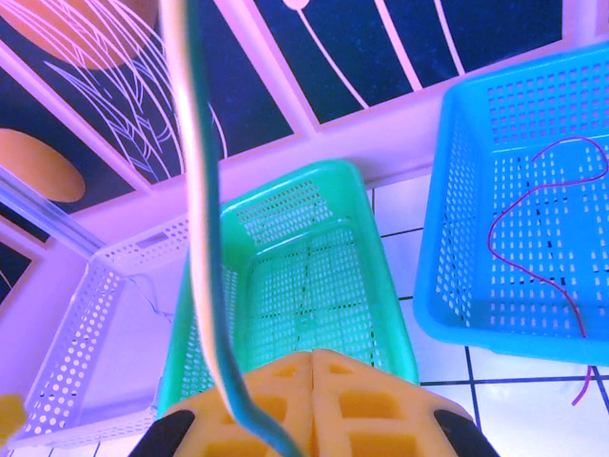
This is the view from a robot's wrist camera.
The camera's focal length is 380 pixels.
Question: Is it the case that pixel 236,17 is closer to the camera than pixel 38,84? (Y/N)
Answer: Y

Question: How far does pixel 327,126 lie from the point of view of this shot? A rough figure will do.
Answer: about 556 mm

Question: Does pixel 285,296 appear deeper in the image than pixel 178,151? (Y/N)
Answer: N

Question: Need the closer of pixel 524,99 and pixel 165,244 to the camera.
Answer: pixel 524,99

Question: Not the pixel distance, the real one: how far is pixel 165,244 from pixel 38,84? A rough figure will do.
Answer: about 311 mm

